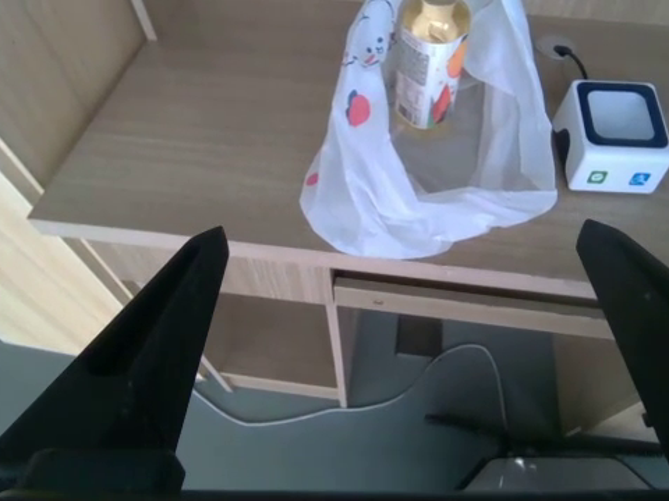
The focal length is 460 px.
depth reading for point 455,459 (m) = 1.013
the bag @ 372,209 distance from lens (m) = 0.395
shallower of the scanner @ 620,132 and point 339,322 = scanner @ 620,132
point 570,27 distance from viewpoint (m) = 0.701
